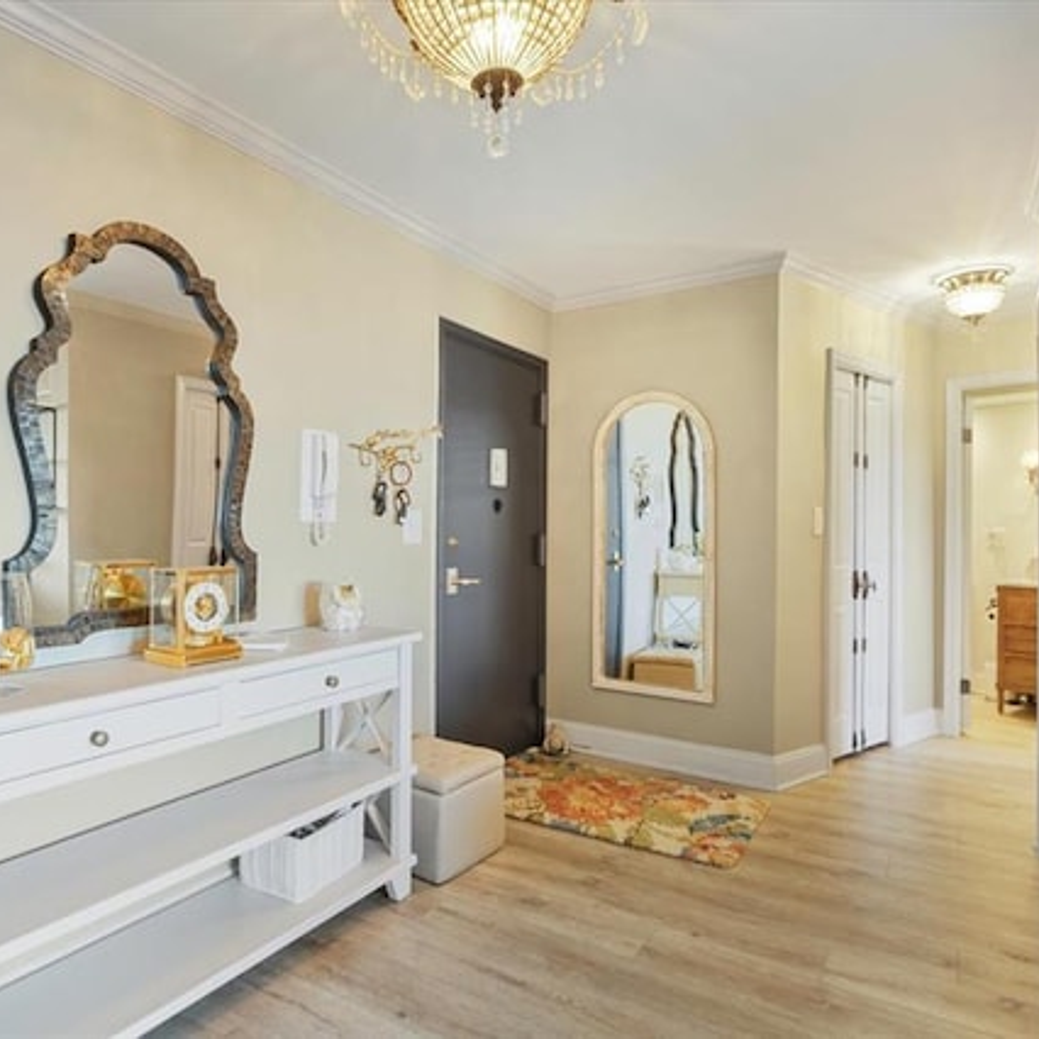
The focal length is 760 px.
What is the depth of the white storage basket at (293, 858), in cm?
230.9
